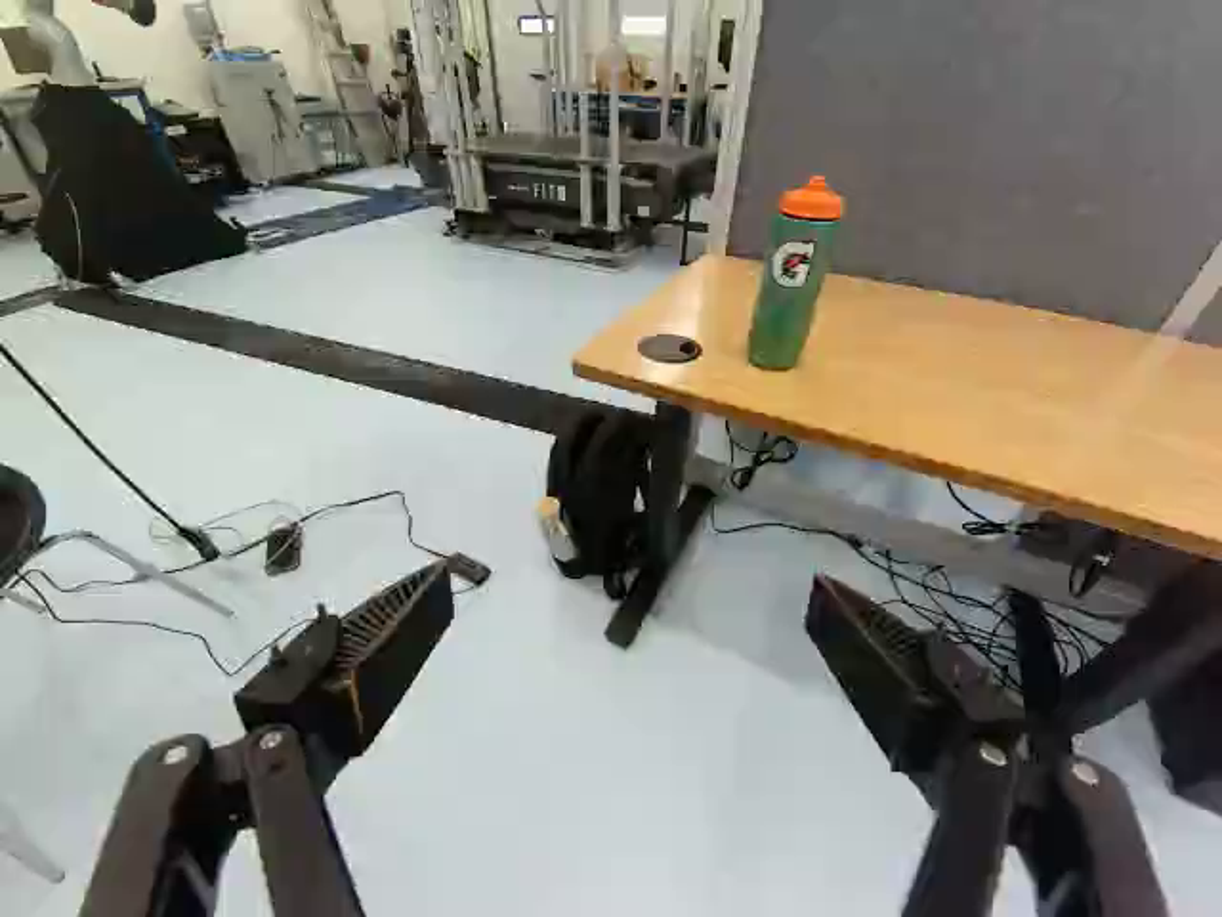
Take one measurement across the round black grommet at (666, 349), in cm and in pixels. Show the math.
True size ≈ 9.3 cm
Opposite edges: (638, 349), (701, 349)
Size in the image = 701 - 638 = 63 px
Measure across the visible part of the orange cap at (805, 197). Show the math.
True size ≈ 6.4 cm
Opposite edges: (781, 197), (841, 197)
Size in the image = 841 - 781 = 60 px
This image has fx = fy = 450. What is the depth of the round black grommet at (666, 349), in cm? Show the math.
Depth = focal length · true size / size in the image = 450 · 9.3 / 63 = 66.4 cm
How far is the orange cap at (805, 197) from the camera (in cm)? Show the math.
Depth = focal length · true size / size in the image = 450 · 6.4 / 60 = 48.0 cm
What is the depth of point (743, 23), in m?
0.84
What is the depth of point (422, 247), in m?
3.36
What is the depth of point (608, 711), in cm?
98.6
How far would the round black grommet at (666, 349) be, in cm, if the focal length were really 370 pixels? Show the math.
Depth = focal length · true size / size in the image = 370 · 9.3 / 63 = 54.6 cm
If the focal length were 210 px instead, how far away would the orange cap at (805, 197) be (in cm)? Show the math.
Depth = focal length · true size / size in the image = 210 · 6.4 / 60 = 22.4 cm
